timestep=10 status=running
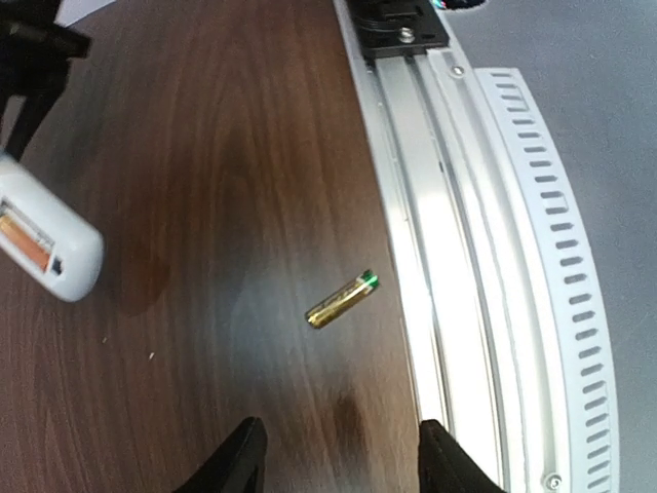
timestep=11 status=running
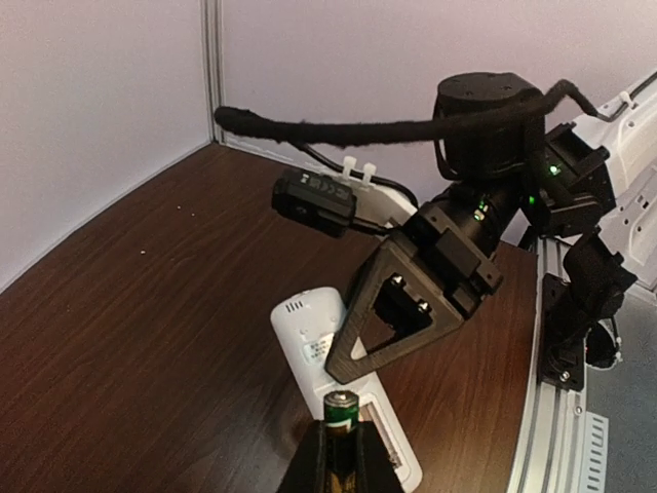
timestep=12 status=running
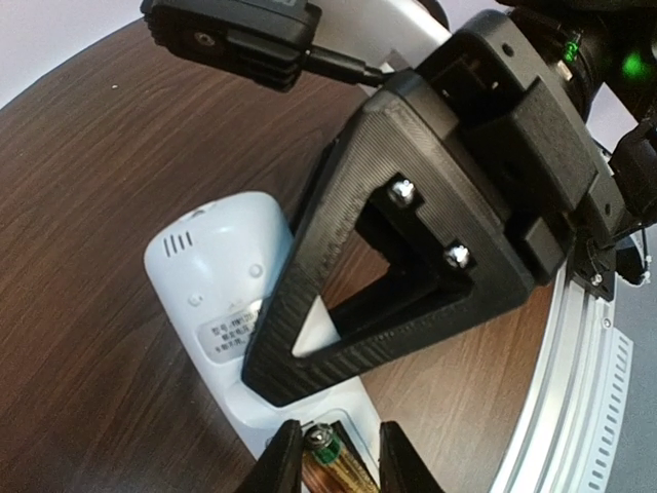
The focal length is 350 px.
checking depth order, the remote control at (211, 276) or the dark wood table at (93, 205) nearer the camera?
The remote control
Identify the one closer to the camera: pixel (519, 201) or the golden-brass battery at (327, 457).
Pixel (519, 201)
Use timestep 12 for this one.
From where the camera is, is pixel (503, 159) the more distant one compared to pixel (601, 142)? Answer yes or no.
No
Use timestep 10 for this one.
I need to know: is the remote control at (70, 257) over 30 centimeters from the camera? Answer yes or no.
No
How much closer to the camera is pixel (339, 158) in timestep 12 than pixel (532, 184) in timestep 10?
11.9 centimeters
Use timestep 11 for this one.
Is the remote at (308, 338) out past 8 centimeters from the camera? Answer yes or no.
Yes
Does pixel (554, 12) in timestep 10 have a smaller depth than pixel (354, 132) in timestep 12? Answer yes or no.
No
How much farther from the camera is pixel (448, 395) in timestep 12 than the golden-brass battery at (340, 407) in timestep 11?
14.0 centimeters
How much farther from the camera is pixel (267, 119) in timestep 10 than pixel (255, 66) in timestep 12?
13.3 centimeters
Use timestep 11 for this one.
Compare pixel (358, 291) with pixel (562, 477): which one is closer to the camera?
Pixel (358, 291)
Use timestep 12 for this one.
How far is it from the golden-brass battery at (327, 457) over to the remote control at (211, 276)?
About 6.5 centimeters
